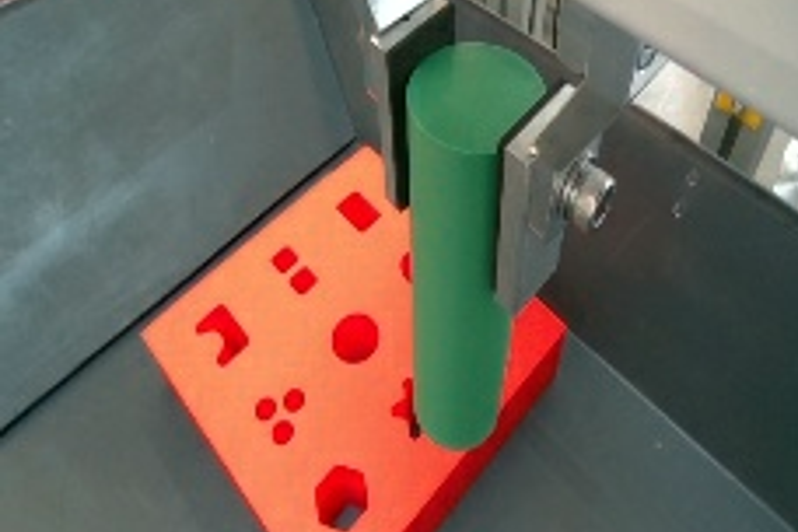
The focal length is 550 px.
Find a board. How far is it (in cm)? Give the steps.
Pixel: (334, 418)
Endpoints: (229, 261), (459, 491)
Size in the image = sqrt((459 - 229)**2 + (491 - 261)**2) = 325 px
Real size ~ 23.0 cm
Distance = focal length * real size / size in the image = 550 * 23.0 / 325 = 38.9 cm
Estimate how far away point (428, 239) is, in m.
0.135
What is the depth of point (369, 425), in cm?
37.2
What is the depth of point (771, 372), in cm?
36.2
